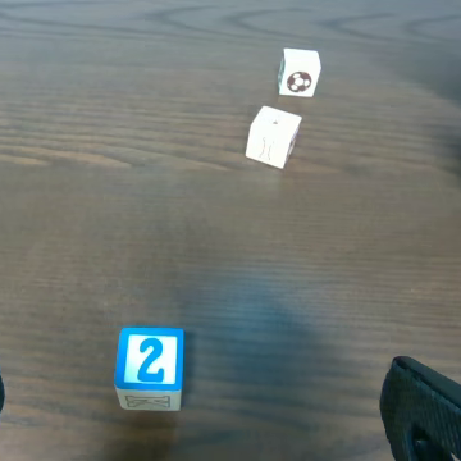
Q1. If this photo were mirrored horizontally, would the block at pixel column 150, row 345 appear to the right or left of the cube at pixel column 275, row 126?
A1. right

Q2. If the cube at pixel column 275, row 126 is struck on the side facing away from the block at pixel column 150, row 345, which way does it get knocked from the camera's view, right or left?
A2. left

